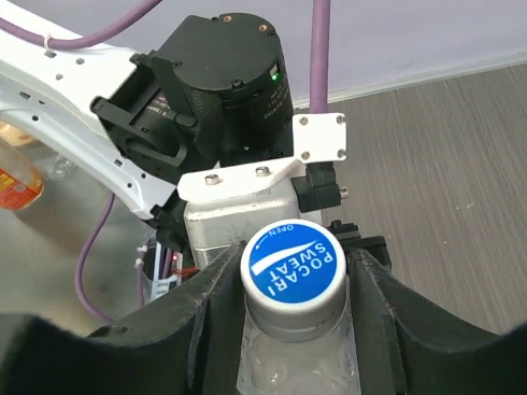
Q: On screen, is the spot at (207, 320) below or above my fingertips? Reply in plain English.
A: In the frame, the spot at (207, 320) is below the fingertips.
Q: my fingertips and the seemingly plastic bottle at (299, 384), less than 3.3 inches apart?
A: yes
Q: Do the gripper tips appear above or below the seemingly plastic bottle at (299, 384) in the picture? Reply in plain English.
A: The gripper tips appear above the seemingly plastic bottle at (299, 384) in the picture.
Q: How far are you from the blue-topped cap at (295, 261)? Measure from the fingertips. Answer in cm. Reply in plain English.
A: Measured at the fingertips, my distance to the blue-topped cap at (295, 261) is 3.0 centimeters.
